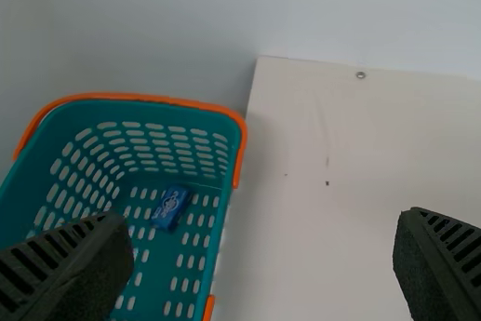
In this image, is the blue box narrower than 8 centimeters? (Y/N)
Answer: Y
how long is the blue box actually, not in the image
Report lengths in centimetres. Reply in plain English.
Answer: The length of the blue box is about 7.8 centimeters.
